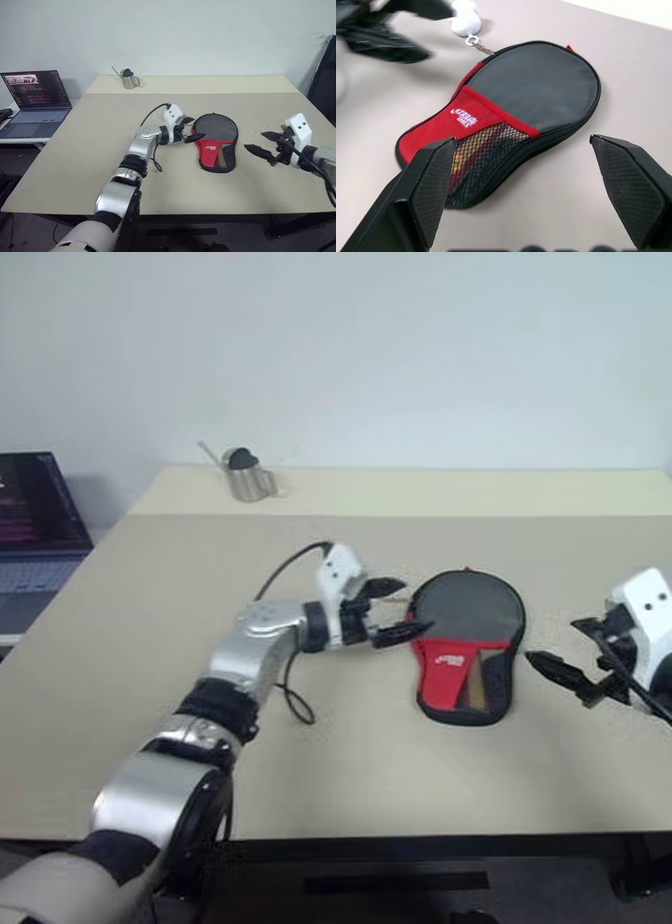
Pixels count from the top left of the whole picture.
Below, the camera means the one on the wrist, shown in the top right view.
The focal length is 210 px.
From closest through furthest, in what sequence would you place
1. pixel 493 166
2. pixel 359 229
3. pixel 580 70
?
pixel 359 229, pixel 493 166, pixel 580 70

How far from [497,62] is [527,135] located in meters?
0.128

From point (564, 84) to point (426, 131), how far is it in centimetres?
17.5

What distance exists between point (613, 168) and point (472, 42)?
12.49 inches

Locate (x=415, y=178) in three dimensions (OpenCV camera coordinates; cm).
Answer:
(-2.7, 1.7, 6.5)

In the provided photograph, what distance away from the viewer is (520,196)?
0.665 ft

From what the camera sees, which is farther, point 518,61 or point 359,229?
point 518,61

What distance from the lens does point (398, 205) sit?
0.058 m

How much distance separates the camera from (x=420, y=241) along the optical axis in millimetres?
66

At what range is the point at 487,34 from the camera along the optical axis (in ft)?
1.191

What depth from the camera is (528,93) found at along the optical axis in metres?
0.252

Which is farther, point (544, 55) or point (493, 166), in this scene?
point (544, 55)

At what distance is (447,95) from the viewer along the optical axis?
11.27 inches

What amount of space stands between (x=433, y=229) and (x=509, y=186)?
0.143 meters

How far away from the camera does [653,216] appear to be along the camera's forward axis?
0.062 meters

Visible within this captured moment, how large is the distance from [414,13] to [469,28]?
0.152 metres

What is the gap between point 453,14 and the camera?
21.5 centimetres

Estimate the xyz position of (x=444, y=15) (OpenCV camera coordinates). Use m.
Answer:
(-0.059, -0.115, 0.213)

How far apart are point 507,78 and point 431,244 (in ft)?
0.741

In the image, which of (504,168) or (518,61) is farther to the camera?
(518,61)

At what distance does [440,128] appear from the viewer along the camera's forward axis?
226 millimetres

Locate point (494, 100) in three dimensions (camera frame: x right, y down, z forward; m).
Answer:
(-0.008, -0.030, 0.247)

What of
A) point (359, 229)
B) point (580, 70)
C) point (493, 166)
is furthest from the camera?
point (580, 70)
